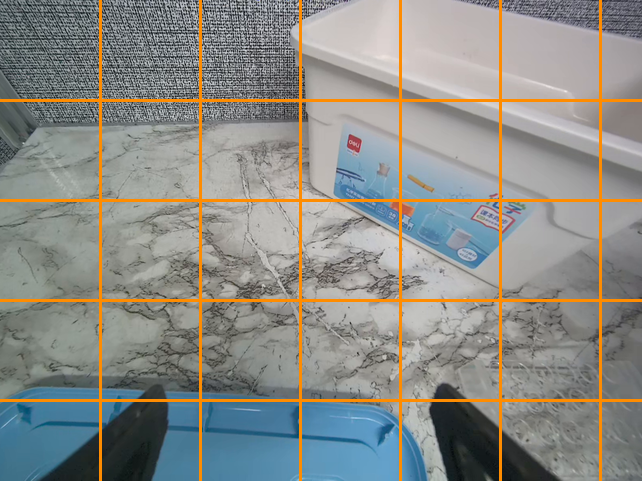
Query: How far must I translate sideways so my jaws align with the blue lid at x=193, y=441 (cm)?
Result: left 7.9
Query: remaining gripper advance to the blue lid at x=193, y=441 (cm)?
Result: 6.2
